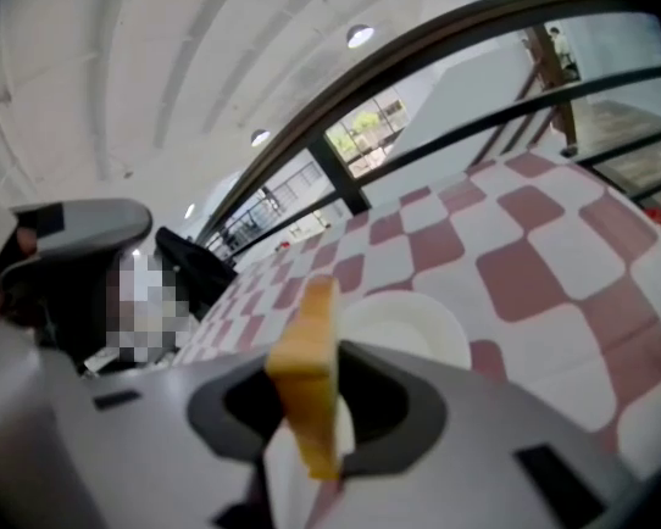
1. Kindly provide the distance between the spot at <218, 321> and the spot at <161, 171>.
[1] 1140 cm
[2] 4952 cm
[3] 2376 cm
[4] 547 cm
4
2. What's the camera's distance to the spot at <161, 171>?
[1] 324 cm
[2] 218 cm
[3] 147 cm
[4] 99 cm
1
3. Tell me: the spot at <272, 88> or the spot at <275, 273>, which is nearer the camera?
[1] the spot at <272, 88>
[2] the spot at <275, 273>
2
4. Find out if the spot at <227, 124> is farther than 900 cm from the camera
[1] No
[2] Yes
1
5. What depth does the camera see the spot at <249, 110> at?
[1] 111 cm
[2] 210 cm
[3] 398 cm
3
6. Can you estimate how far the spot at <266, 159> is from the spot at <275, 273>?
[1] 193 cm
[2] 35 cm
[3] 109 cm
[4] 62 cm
2
